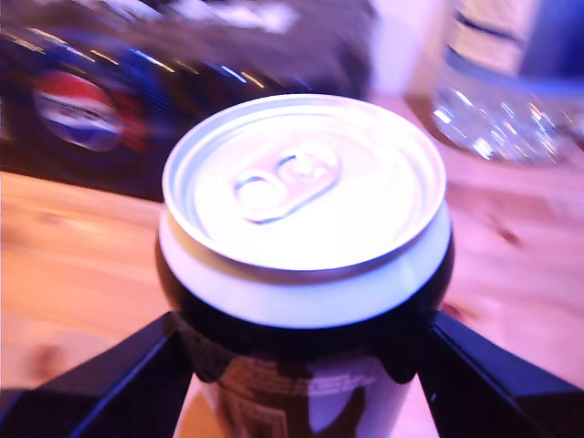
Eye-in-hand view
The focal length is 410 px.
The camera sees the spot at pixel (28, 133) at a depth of 34.1 centimetres.
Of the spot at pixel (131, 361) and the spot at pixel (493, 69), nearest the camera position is the spot at pixel (131, 361).
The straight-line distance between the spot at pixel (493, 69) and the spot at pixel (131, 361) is 37.6 centimetres.
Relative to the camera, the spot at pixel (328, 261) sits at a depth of 7.4 centimetres.
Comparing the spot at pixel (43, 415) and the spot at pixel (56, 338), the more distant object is the spot at pixel (56, 338).
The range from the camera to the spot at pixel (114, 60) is 28.9 centimetres.
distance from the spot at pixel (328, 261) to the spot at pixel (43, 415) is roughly 5.0 centimetres
